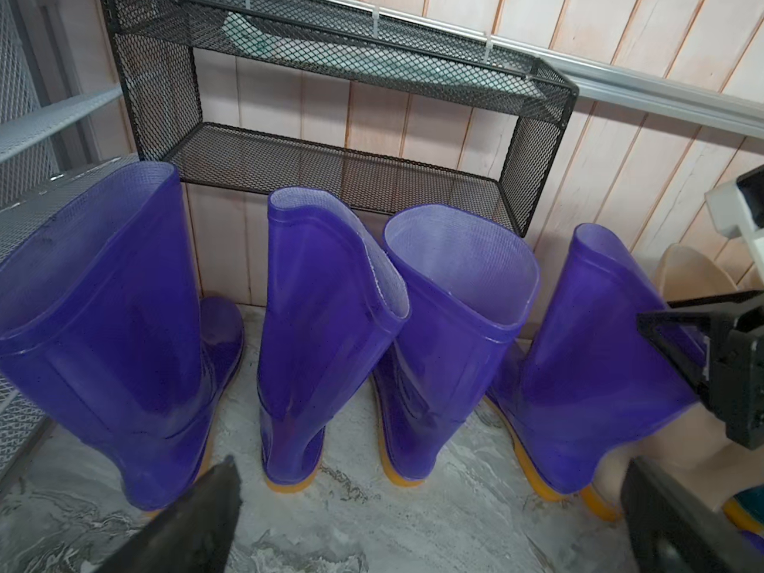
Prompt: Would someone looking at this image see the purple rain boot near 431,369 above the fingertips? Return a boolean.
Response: True.

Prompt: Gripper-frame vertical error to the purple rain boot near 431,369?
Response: For the arm to point straight at the purple rain boot near 431,369, its up/down shift in the gripper's own frame is 13.1 cm down.

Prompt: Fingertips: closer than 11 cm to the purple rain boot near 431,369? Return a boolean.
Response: false

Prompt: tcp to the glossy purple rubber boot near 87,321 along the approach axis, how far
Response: To be level with the glossy purple rubber boot near 87,321, the gripper must still advance 11.2 cm.

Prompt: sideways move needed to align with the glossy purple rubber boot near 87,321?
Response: The TCP must translate sideways to align with the glossy purple rubber boot near 87,321, by 18.6 cm left.

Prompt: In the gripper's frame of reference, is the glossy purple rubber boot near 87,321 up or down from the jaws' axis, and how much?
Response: The up/down move of the end effector in its own frame that lines it up with the glossy purple rubber boot near 87,321 is 3.9 cm down.

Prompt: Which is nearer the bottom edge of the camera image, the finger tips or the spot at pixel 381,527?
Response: The spot at pixel 381,527 is closer to the bottom edge than the finger tips.

